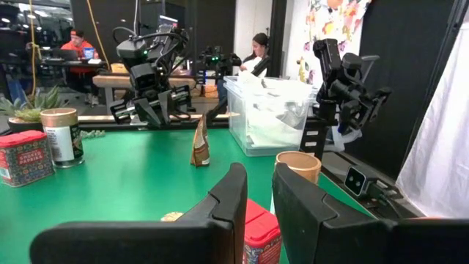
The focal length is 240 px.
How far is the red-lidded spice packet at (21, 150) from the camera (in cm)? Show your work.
True size: about 8.8 cm
Edge pixels: (18, 133), (29, 182)
Size in the image = sqrt((29 - 18)^2 + (182 - 133)^2) = 50 px
Depth = focal length * true size / size in the image = 240 * 8.8 / 50 = 42.2 cm
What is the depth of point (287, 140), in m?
0.598
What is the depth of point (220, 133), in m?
0.696
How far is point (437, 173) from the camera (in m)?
1.498
